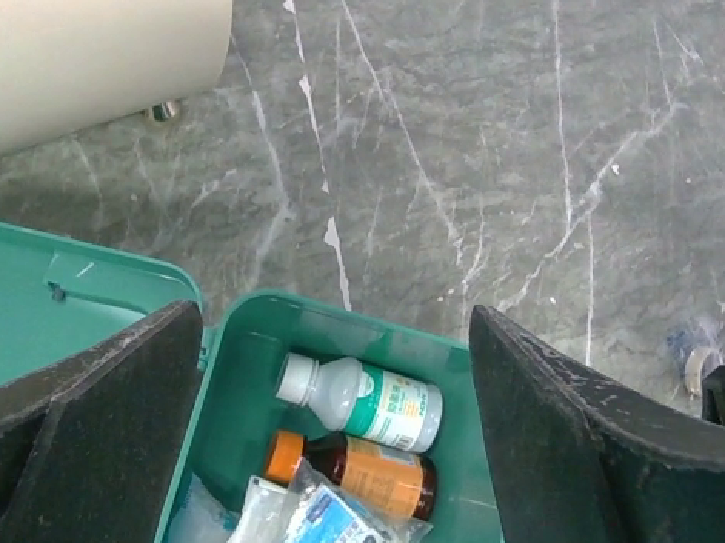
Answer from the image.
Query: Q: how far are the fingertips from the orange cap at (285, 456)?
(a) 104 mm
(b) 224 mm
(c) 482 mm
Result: (b) 224 mm
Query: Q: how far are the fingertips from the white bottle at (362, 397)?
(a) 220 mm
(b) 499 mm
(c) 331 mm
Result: (a) 220 mm
